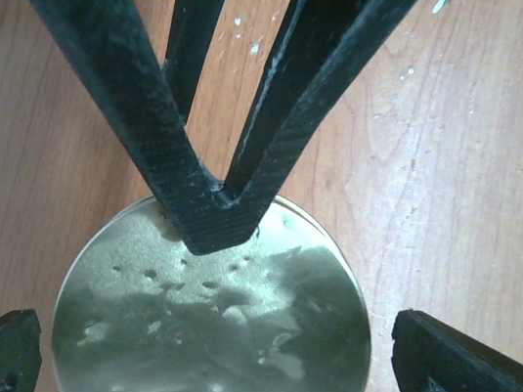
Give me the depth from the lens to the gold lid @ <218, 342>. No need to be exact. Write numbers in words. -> Ten centimetres.
